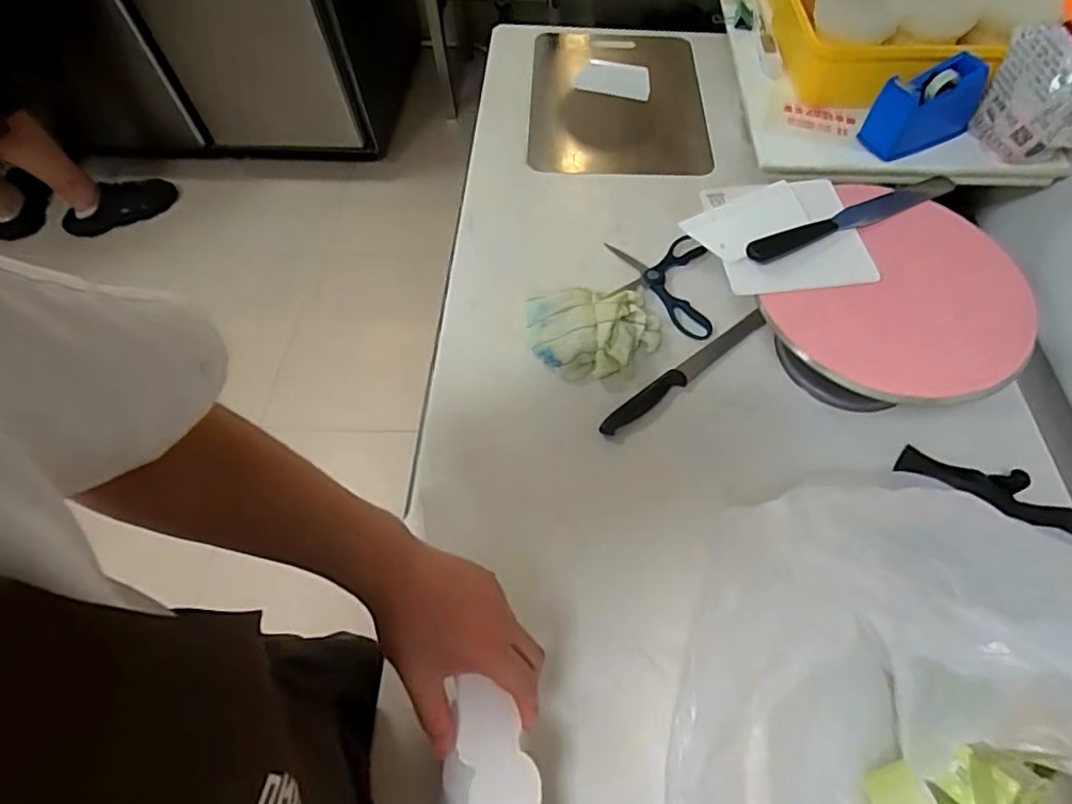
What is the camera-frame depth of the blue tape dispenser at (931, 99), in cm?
75.3
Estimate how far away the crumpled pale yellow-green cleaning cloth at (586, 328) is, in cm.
76.5
